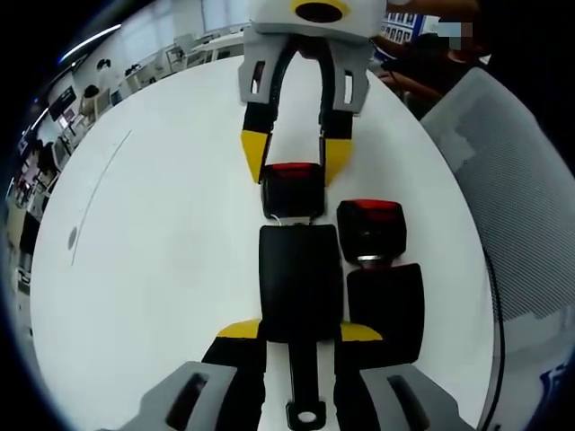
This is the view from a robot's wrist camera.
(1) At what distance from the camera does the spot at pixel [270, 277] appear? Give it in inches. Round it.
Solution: About 4 inches.
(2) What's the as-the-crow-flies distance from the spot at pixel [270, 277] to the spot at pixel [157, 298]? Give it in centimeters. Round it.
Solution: About 11 centimeters.
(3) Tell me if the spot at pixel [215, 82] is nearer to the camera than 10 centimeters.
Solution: No.
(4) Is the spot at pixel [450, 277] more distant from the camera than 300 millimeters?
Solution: No.
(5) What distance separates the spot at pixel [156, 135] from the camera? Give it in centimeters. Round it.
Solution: About 22 centimeters.
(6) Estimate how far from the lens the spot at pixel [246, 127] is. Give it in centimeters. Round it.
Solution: About 13 centimeters.
